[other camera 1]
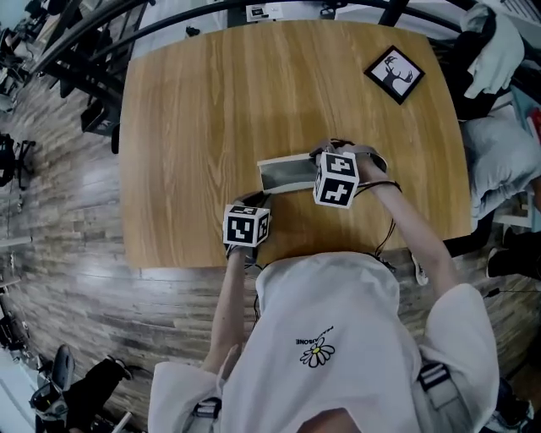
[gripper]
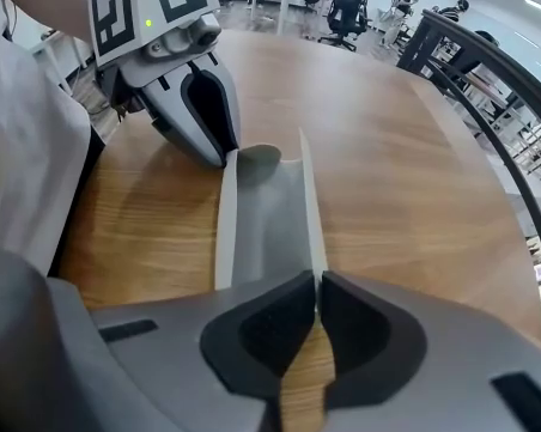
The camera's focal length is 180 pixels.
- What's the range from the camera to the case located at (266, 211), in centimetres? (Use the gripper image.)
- roughly 17.2 cm
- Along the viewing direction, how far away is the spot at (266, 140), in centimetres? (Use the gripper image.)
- roughly 21.6 cm
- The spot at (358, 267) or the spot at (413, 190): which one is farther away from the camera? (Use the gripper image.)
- the spot at (413, 190)
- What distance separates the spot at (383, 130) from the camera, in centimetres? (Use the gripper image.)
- roughly 23.9 cm
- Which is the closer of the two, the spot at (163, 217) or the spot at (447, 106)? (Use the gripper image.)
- the spot at (163, 217)
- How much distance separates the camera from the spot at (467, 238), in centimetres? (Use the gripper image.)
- roughly 16.8 cm
